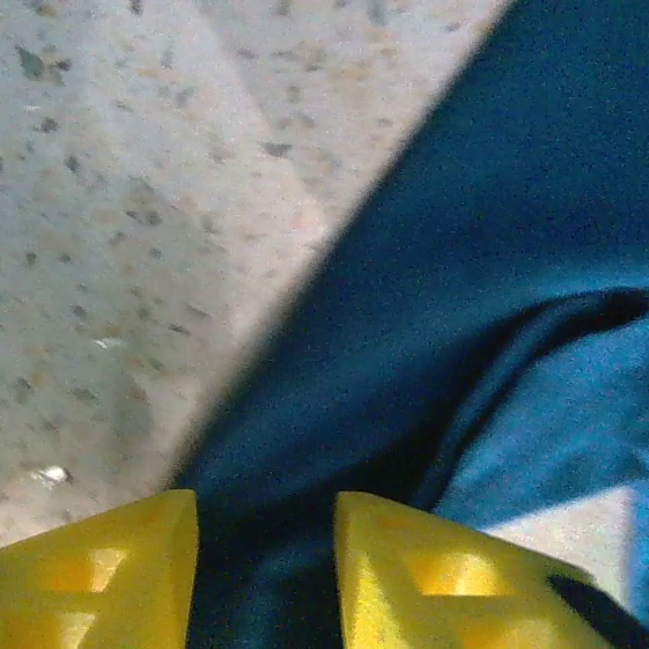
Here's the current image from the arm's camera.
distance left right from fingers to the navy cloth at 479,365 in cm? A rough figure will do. 5 cm to the right
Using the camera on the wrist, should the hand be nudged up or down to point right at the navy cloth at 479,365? up
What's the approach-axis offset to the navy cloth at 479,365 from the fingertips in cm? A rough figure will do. ~3 cm
